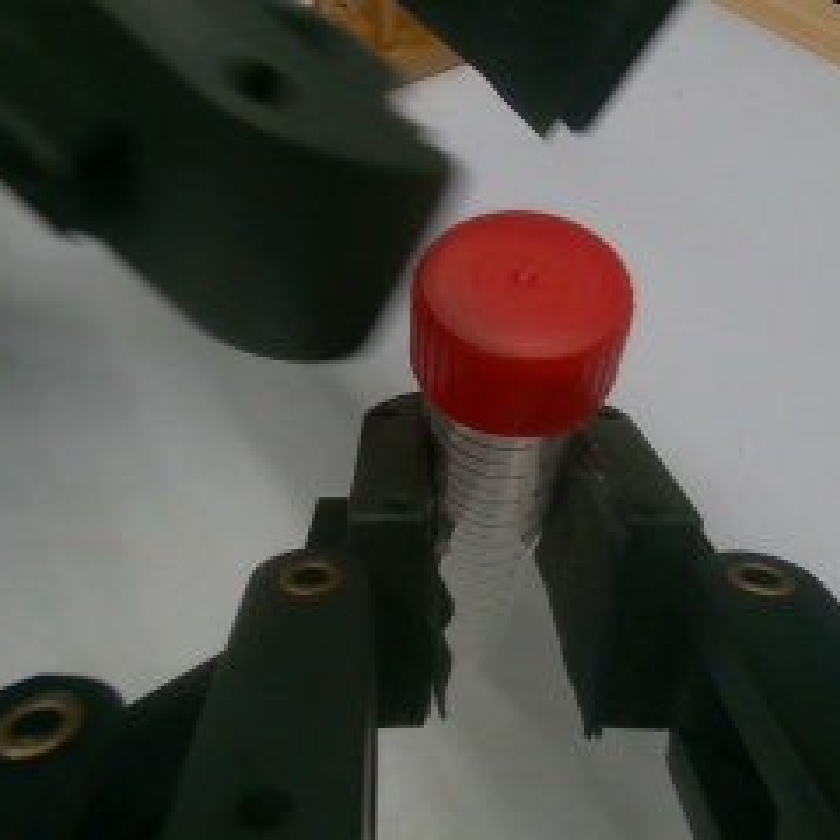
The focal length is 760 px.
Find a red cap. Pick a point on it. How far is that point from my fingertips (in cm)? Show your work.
Where the fingertips would meet: pixel (475, 463), depth ~ 11.2 cm
Red cap: pixel (523, 288), depth ~ 6.4 cm
Ahead = object depth - fingertip depth = 6.4 - 11.2 = -4.8 cm
Right of the fingertips ~ 0.0 cm
Down from the fingertips ~ -1.7 cm
Distance = sqrt(ahead**2 + right**2 + down**2) = sqrt((-4.8)**2 + 0.0**2 + (-1.7)**2) = 5.1 cm
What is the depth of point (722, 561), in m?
0.074
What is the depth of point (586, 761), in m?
0.185
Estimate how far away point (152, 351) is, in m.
0.265
